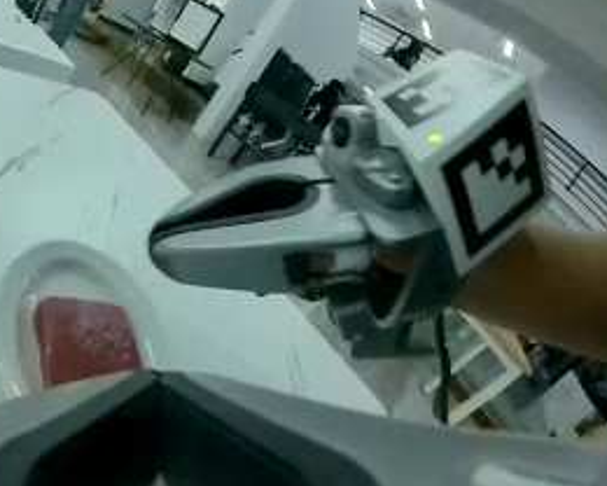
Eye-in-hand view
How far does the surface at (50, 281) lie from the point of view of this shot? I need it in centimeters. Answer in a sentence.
From the lens, the surface at (50, 281) is about 20.6 cm away.

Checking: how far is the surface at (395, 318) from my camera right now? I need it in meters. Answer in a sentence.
Relative to the camera, the surface at (395, 318) sits at a depth of 0.182 m.

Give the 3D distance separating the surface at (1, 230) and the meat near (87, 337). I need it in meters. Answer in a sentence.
The segment joining the surface at (1, 230) and the meat near (87, 337) has a length of 0.124 m.

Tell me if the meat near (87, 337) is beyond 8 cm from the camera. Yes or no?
yes

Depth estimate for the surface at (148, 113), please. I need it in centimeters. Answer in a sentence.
The camera sees the surface at (148, 113) at a depth of 314.9 cm.

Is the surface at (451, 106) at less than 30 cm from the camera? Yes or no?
yes

